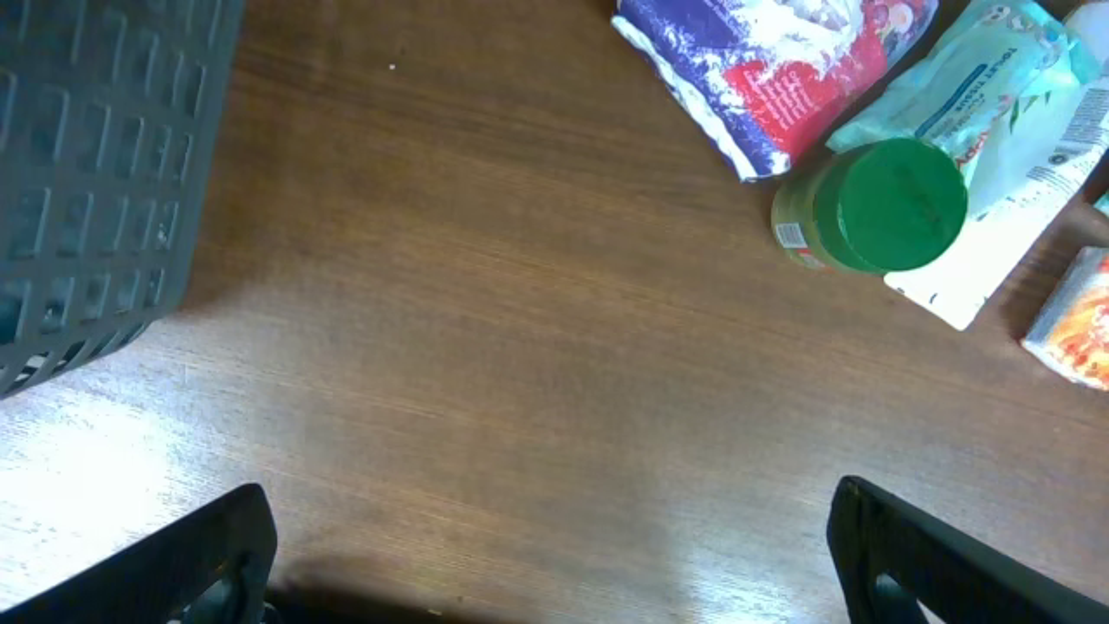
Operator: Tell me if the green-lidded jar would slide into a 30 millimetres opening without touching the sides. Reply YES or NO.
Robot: NO
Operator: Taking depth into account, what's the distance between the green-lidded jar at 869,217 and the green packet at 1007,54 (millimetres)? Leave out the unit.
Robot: 137
